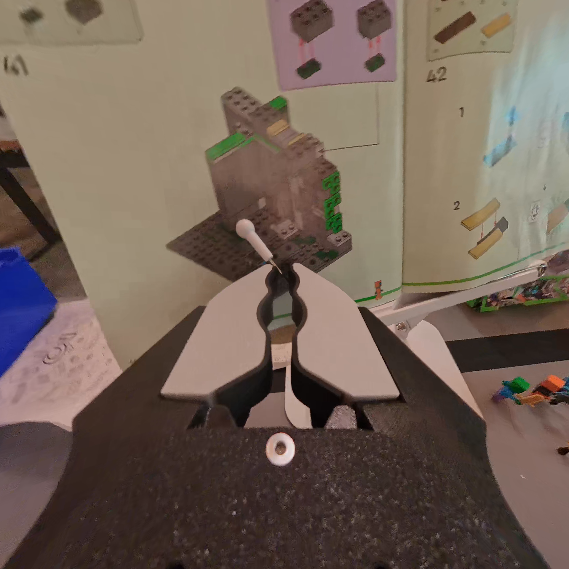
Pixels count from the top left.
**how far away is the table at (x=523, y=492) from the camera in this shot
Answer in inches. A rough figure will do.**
9

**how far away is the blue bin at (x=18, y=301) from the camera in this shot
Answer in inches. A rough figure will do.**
13

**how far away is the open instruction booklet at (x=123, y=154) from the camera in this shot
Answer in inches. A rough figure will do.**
5

